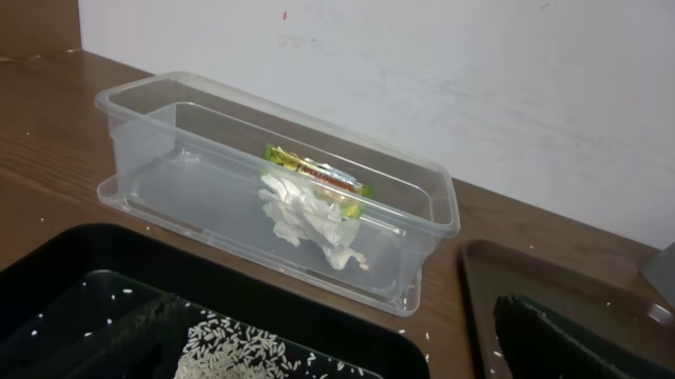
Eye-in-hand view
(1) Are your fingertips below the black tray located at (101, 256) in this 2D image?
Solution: yes
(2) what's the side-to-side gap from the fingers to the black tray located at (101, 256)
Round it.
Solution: 7 inches left
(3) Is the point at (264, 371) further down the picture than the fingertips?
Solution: yes
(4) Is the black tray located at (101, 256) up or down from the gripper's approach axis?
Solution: down
